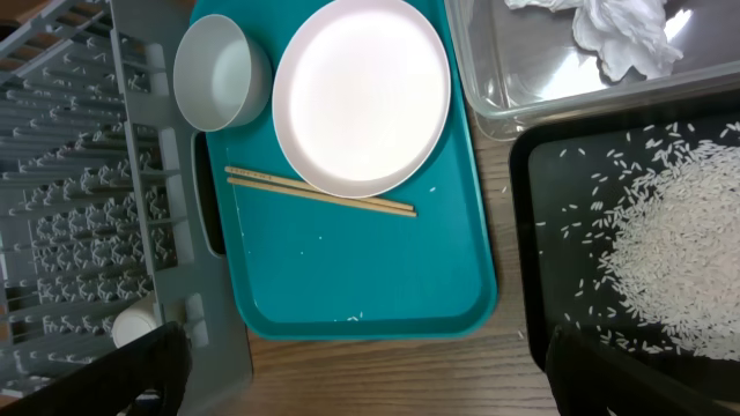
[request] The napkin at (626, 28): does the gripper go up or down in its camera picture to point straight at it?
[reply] up
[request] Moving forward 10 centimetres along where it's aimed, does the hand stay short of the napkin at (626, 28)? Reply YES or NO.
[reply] YES
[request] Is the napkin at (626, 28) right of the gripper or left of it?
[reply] right
